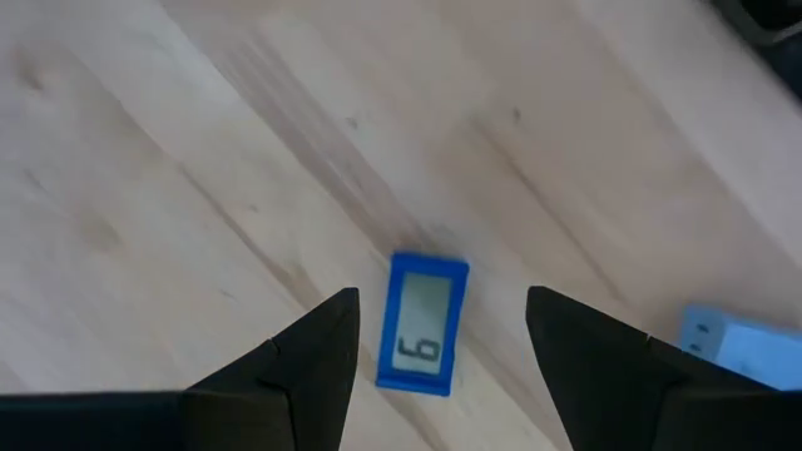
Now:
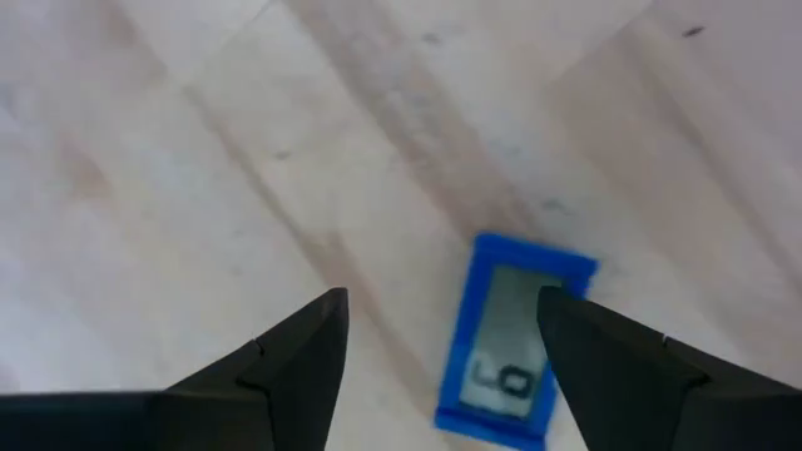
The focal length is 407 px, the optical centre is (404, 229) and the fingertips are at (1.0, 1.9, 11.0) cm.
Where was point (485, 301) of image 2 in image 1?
[401, 297]
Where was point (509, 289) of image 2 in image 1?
[415, 288]
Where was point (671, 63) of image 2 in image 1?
[505, 134]
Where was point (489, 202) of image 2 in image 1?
[400, 230]
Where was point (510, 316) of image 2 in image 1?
[418, 305]
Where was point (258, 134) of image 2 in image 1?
[234, 194]
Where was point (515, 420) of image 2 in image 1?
[430, 376]
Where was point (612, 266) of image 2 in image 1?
[483, 267]
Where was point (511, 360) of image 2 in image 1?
[423, 335]
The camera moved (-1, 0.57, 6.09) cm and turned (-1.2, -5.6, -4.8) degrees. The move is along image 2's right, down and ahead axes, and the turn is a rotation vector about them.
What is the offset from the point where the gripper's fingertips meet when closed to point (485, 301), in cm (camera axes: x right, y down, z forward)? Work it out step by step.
Match in image 1: (401, 297)
Lens distortion: small
Corrected for the turn = (401, 297) rotated by (1.2, 5.6, 4.8) degrees = (435, 290)
Parallax in x = 435 − 485 = -50 px
Pixels from centre = 435 − 404 = 31 px
Depth = (focal length × move right − pixels from centre × move ahead) ÷ parallax = (407 × (-1) − 31 × 6.09) ÷ (-50) = (-407 − 188.79) ÷ (-50) = -595.79 ÷ (-50) = 11.9 cm
Right of the camera = (x − centre x) × depth ÷ focal length = (485 − 404) × 11.9 ÷ 407 = 2.4 cm
Down from the camera = (y − centre y) × depth ÷ focal length = (301 − 229) × 11.9 ÷ 407 = 2.1 cm
From the fingertips = (right, down, depth) − fingertips = (2.4, 2.1, 11.9) − (1.0, 1.9, 11.0) = (1.4, 0.2, 0.9) cm
If I closed now, would that point be between the fingertips? maybe
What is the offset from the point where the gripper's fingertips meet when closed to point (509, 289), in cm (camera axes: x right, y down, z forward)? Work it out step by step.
Match in image 1: (415, 288)
Lens distortion: small
Corrected for the turn = (415, 288) rotated by (1.2, 5.6, 4.8) degrees = (450, 282)
Parallax in x = 450 − 509 = -59 px
Pixels from centre = 450 − 404 = 46 px
Depth = (focal length × move right − pixels from centre × move ahead) ÷ parallax = (407 × (-1) − 46 × 6.09) ÷ (-59) = (-407 − 280.14) ÷ (-59) = -687.14 ÷ (-59) = 11.6 cm
Right of the camera = (x − centre x) × depth ÷ focal length = (509 − 404) × 11.6 ÷ 407 = 3.0 cm
Down from the camera = (y − centre y) × depth ÷ focal length = (289 − 229) × 11.6 ÷ 407 = 1.7 cm
From the fingertips = (right, down, depth) − fingertips = (3.0, 1.7, 11.6) − (1.0, 1.9, 11.0) = (2.0, -0.2, 0.6) cm
If I closed now, would that point be between the fingertips? maybe
